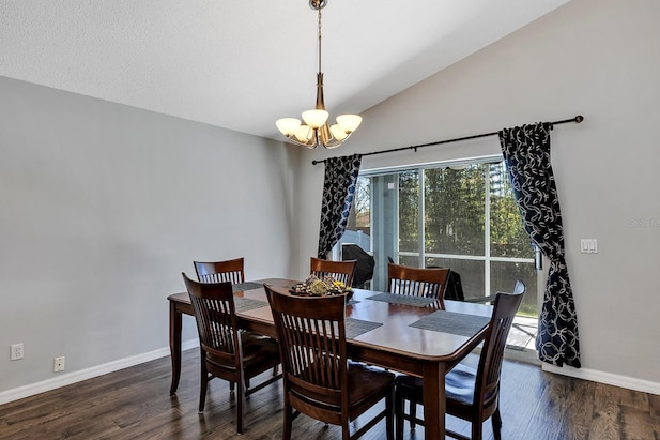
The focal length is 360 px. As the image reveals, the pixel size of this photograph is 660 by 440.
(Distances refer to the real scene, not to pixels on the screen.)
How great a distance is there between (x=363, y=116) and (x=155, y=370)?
356cm

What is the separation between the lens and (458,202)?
3.92 m

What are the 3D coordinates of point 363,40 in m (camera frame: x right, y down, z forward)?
(0.28, -1.50, 3.05)

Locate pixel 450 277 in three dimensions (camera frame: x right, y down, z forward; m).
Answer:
(1.20, 0.57, 3.61)

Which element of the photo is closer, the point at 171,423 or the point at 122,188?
the point at 171,423

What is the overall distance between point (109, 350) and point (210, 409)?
1.31 metres

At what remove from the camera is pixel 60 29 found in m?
2.33

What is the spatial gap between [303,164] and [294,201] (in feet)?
1.79

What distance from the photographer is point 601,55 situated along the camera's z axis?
303cm

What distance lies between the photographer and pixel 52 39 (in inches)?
94.5

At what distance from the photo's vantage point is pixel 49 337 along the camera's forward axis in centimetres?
286

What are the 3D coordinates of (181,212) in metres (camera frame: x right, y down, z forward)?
(-1.56, -0.08, 3.80)

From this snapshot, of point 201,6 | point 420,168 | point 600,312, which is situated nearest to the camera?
point 201,6

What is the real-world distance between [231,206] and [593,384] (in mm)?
3867

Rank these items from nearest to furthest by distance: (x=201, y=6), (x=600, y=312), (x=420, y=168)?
1. (x=201, y=6)
2. (x=600, y=312)
3. (x=420, y=168)

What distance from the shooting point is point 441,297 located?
2.72 metres

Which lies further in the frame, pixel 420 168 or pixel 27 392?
pixel 420 168

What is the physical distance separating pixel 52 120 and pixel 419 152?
3419mm

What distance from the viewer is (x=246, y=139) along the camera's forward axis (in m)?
4.49

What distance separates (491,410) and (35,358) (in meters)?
3.26

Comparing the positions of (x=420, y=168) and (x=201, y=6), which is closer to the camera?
(x=201, y=6)

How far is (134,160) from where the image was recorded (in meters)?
3.43

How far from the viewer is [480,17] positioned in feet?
10.1
